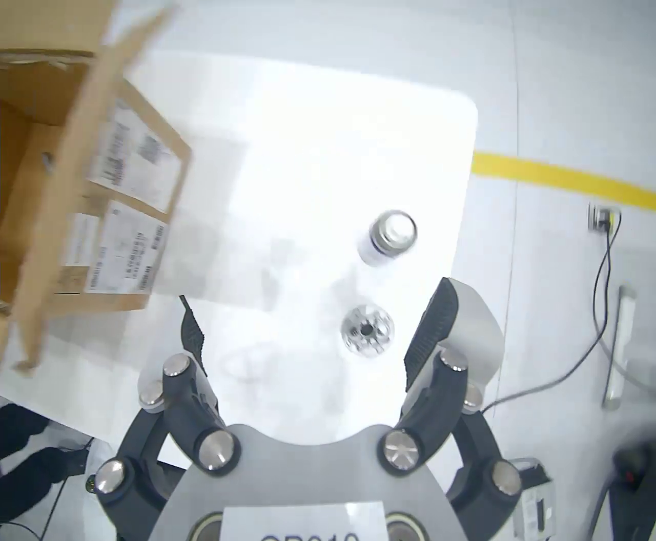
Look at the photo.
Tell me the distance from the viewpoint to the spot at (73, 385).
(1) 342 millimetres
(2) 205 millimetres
1
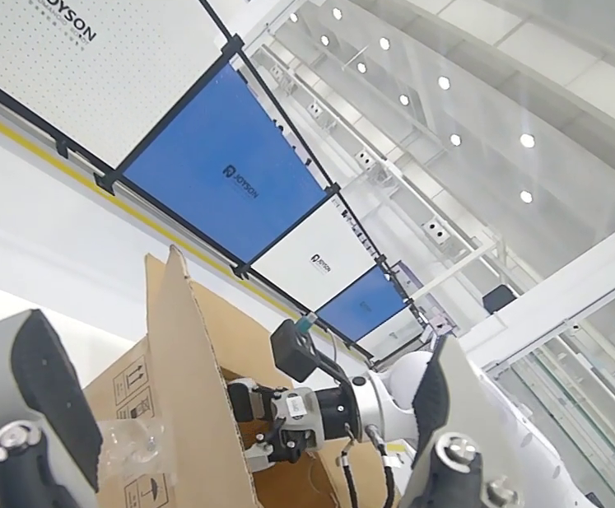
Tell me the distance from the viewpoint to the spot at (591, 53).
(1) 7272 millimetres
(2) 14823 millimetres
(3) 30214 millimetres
1
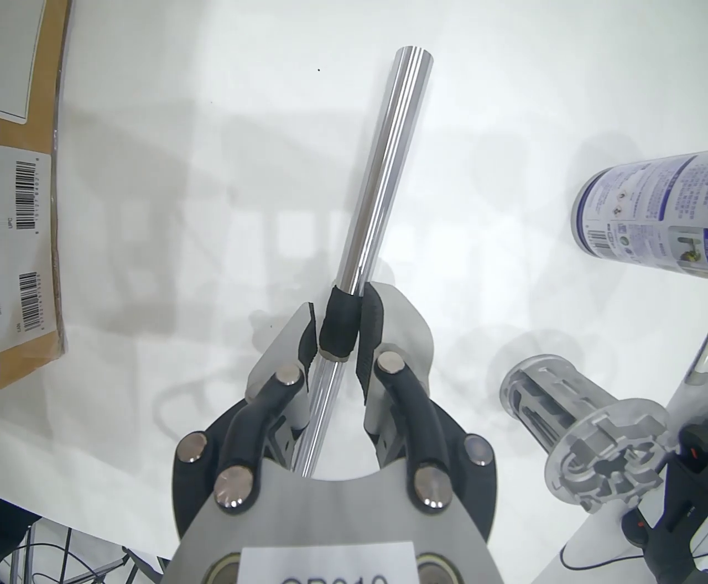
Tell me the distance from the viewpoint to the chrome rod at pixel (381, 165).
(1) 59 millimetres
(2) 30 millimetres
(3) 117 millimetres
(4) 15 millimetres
3
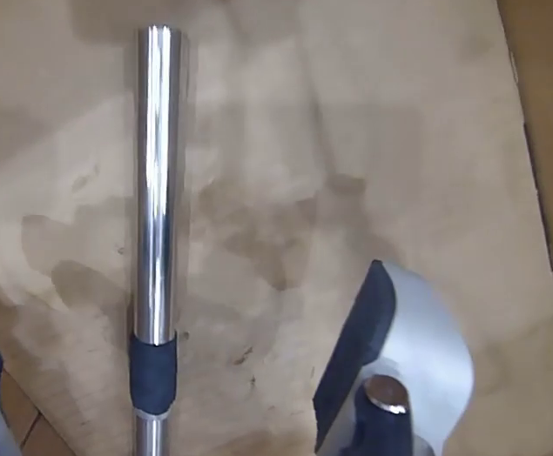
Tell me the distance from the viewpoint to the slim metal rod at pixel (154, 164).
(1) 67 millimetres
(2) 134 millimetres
2
